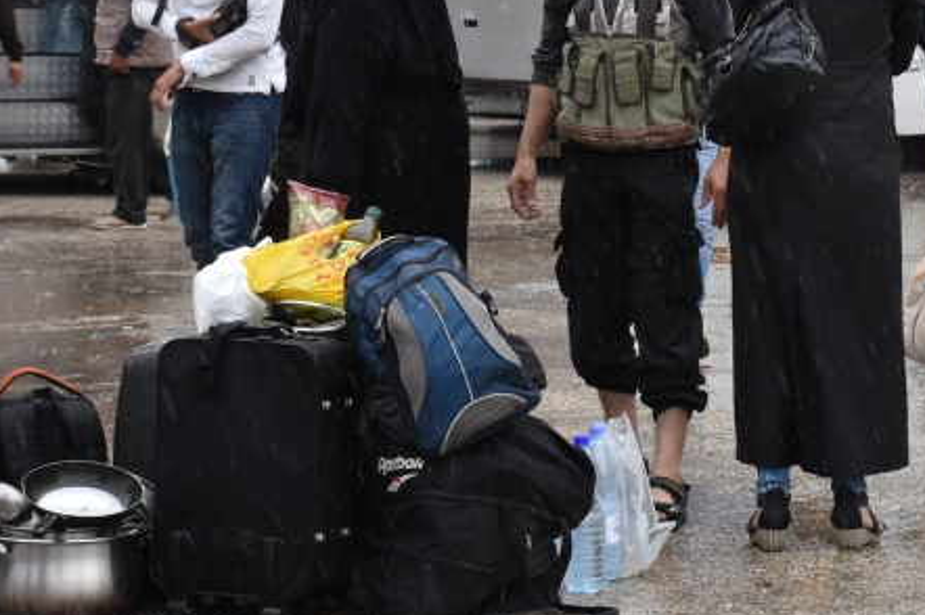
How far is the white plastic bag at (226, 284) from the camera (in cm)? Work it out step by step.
Endpoints: (238, 247), (253, 325)
Actual size ≈ 18.3 cm
Size in the image = √((253 - 238)² + (325 - 247)²) = 79 px
Focal length ≈ 2690 px
Distance from the camera = focal length · actual size / size in the image = 2690 · 18.3 / 79 = 623.1 cm
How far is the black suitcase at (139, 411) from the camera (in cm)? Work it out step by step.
Endpoints: (146, 344), (142, 477)
Actual size ≈ 31.4 cm
Size in the image = √((146 - 142)² + (477 - 344)²) = 133 px
Distance from the camera = focal length · actual size / size in the image = 2690 · 31.4 / 133 = 635.1 cm
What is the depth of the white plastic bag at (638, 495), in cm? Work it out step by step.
Endpoints: (623, 413), (640, 571)
Actual size ≈ 37.8 cm
Size in the image = √((640 - 623)² + (571 - 413)²) = 159 px
Distance from the camera = focal length · actual size / size in the image = 2690 · 37.8 / 159 = 639.5 cm
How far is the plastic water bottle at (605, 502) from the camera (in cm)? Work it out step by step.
Endpoints: (598, 422), (618, 579)
Actual size ≈ 37.5 cm
Size in the image = √((618 - 598)² + (579 - 422)²) = 158 px
Distance from the camera = focal length · actual size / size in the image = 2690 · 37.5 / 158 = 638.4 cm
